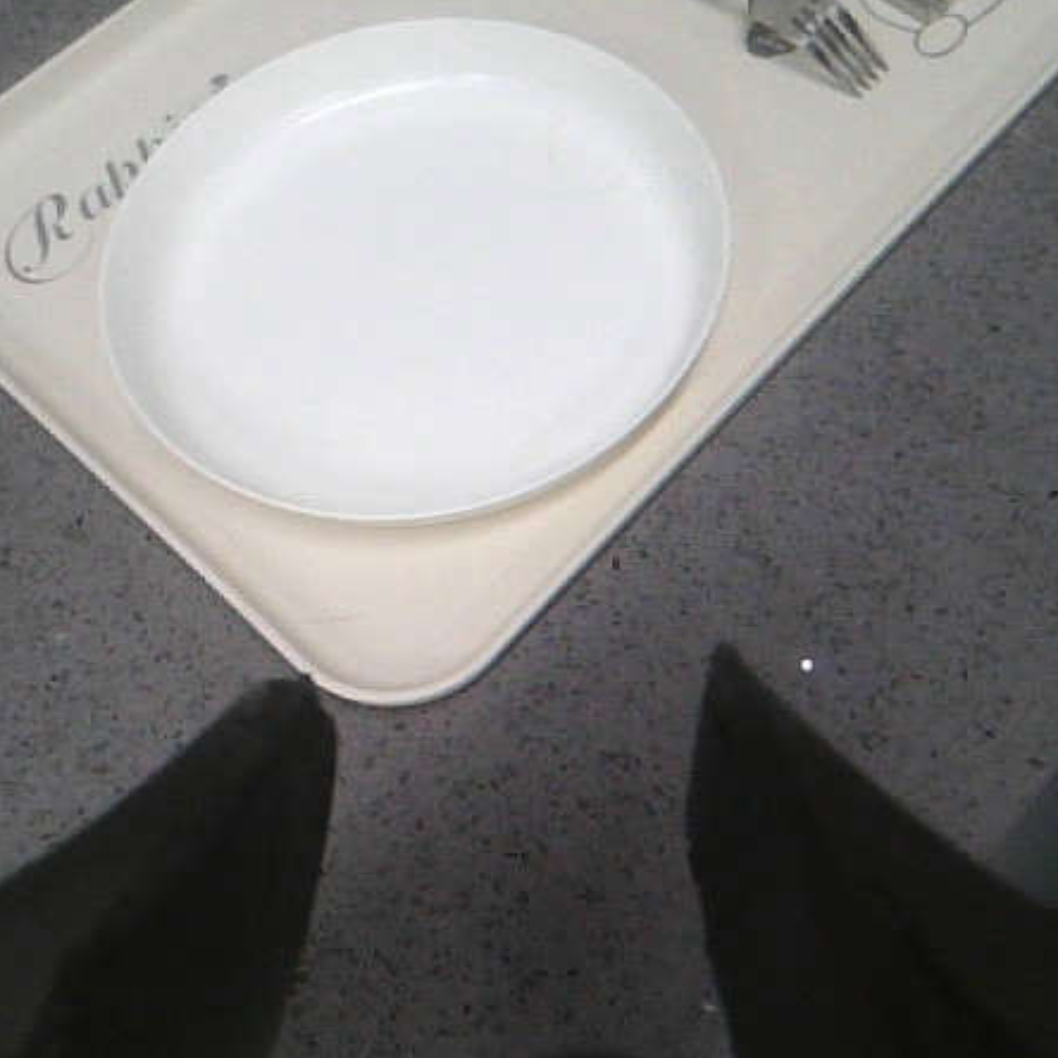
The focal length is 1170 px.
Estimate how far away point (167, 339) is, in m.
0.35
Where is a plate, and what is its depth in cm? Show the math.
Location: (418, 268)
Edge pixels: (103, 270), (725, 270)
Apparent size = 725 - 103 = 622 px
Physical size ≈ 18.4 cm
Depth = focal length × physical size / apparent size = 1170 × 18.4 / 622 = 34.6 cm
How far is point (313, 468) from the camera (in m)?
0.33
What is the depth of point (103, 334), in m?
0.34
